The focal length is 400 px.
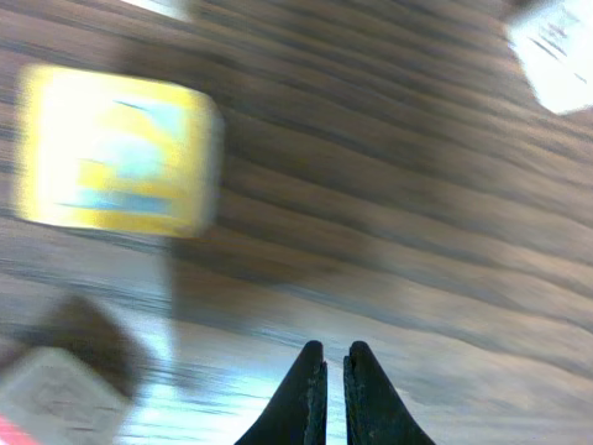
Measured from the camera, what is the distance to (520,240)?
124mm

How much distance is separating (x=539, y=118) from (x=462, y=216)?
1.60 inches

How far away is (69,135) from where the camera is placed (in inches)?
3.20

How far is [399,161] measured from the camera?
0.118m

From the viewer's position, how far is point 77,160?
0.268 feet

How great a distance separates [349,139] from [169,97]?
5.3 centimetres

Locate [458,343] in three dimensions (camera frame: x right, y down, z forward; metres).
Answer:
(0.052, 0.039, 0.125)

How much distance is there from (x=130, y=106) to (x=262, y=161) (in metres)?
0.041

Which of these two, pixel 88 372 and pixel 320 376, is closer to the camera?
pixel 320 376

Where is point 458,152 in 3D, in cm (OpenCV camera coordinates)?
(5.0, -2.2, 12.0)

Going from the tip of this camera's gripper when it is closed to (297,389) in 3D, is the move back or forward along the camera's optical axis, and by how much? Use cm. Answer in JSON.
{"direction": "back", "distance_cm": 2.3}

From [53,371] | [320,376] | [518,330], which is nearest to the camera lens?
[320,376]

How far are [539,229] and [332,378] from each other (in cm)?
8.2

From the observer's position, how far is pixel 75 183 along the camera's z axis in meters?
0.082

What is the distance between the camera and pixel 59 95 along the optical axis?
8.1 cm

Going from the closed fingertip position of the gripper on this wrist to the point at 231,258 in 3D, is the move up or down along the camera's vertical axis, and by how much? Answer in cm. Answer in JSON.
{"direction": "up", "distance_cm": 2.3}

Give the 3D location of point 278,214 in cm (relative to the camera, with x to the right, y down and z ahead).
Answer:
(-0.5, -0.2, 11.7)

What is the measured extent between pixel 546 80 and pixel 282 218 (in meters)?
0.089

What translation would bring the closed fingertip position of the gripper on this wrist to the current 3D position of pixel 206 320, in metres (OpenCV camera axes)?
(-0.033, -0.006, 0.022)

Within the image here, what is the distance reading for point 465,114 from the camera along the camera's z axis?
0.389 ft

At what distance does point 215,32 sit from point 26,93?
0.166 ft

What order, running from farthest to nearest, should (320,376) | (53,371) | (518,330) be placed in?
1. (518,330)
2. (53,371)
3. (320,376)

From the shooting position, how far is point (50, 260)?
0.112m

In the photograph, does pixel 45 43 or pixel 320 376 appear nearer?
pixel 320 376

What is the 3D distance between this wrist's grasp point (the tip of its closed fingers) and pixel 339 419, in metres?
0.040

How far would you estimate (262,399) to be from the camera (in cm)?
12.1

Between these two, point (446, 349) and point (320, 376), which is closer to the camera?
point (320, 376)
